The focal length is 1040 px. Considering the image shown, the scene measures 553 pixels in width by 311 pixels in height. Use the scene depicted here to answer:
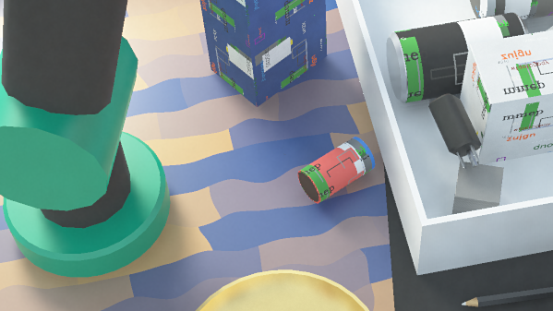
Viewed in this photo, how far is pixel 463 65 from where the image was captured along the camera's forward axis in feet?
3.03

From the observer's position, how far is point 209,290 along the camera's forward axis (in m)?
0.87

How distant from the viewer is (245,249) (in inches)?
34.95

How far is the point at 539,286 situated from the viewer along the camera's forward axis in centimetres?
84.8

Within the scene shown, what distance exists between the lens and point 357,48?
97.0cm

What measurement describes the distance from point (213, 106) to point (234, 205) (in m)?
0.12

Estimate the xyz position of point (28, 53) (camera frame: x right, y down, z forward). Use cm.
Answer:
(-16.5, -6.8, 69.9)

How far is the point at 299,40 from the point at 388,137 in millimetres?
140

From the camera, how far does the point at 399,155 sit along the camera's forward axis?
848mm

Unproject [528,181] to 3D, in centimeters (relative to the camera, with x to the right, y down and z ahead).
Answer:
(22.2, 2.3, 90.8)

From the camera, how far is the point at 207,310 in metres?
0.82

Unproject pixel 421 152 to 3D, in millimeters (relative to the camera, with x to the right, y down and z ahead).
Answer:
(131, -3, 933)

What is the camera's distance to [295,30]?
0.95 m

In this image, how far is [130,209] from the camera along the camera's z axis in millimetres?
877
